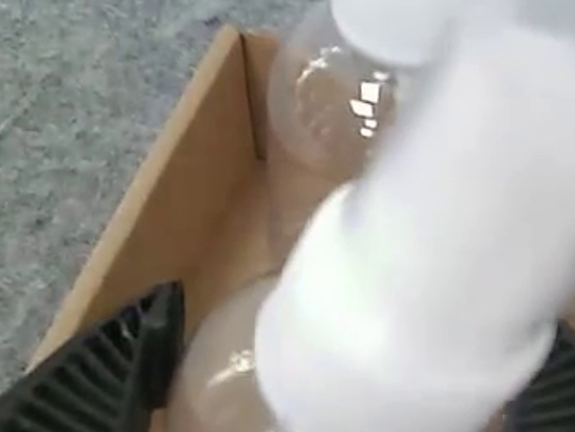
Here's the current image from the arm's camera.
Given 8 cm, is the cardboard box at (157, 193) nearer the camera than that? No
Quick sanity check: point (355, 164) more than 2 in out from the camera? Yes
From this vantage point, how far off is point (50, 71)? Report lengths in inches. Its depth is about 9.4 in.
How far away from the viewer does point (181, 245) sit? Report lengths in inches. Close to 7.1 in.
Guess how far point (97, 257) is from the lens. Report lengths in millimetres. Depth: 148 mm.
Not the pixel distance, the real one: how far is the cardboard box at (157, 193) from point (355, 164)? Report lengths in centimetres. Just about 5.0 cm.
